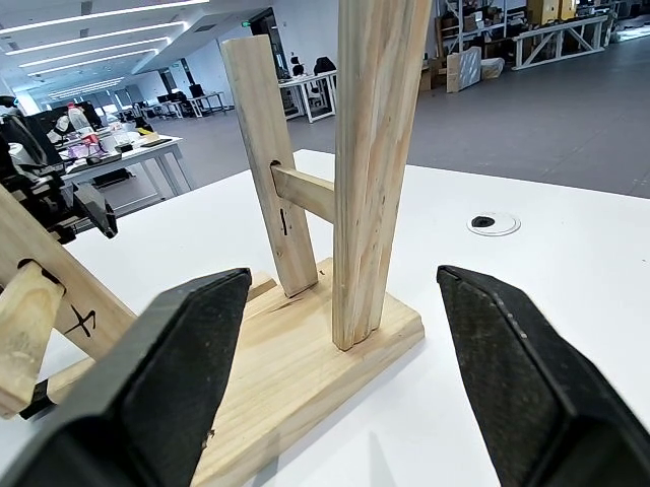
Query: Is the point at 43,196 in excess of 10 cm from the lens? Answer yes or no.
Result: Yes.
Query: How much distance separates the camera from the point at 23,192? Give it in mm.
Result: 218
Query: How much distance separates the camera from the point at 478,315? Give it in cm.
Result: 7.6
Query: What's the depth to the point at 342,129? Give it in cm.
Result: 12.9
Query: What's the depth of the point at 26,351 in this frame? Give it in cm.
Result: 13.3
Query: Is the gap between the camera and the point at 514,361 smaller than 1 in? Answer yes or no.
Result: No.
